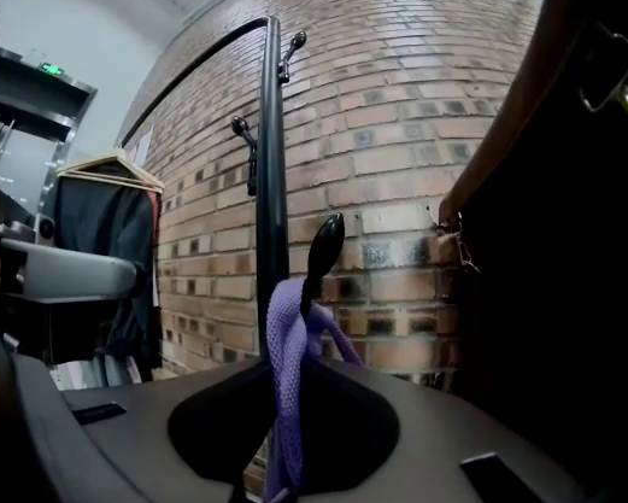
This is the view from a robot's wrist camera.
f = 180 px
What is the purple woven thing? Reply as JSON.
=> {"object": "strap"}
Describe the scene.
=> A black metal rack with knobbed hooks stands in front of a brick wall, with a purple strap looped over the nearest hook. Dark clothing hangs from a wooden hanger on the left, and a large dark shape with a brown edge fills the right side. Parts of the gripper are visible in the foreground.
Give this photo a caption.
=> A robot gripper reaches toward a purple strap on a black coat rack by a brick wall.
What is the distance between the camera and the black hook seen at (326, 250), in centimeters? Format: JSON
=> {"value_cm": 11.4}
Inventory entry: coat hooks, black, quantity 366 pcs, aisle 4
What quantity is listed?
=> 366 pcs
